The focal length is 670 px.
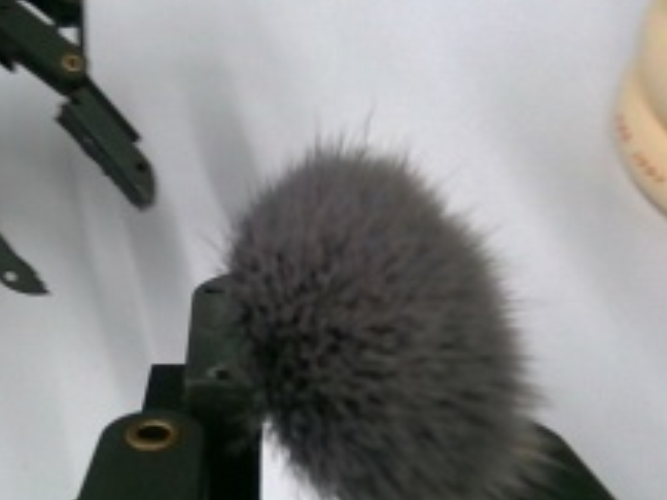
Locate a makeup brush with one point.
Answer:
(381, 356)

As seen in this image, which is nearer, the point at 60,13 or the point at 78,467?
the point at 60,13

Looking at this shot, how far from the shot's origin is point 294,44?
331 mm

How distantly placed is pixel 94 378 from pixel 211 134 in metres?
0.124

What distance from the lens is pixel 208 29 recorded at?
34.4 cm

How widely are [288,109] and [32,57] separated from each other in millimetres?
138

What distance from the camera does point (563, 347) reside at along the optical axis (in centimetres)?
24.0

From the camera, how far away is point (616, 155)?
0.276 m

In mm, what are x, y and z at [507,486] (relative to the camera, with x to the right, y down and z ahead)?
(17, 23, 67)

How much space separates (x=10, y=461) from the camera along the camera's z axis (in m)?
0.239

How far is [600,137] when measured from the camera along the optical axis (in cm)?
28.2

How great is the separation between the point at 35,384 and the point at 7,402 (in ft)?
0.044

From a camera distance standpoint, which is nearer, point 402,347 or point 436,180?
point 402,347

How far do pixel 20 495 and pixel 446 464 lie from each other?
0.721 ft

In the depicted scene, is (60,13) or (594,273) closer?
(60,13)

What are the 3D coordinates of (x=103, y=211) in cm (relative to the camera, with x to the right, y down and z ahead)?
(-10.5, -1.8, 29.4)

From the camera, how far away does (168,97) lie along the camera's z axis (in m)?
0.324

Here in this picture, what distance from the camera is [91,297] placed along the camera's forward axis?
0.272 m
